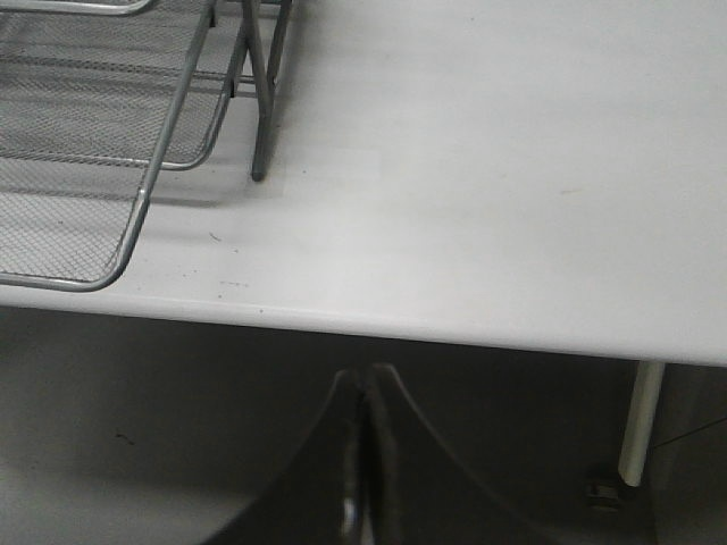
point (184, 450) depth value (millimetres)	1077
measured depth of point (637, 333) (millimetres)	384
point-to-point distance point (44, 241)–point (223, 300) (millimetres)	146
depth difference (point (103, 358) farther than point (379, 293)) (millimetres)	747
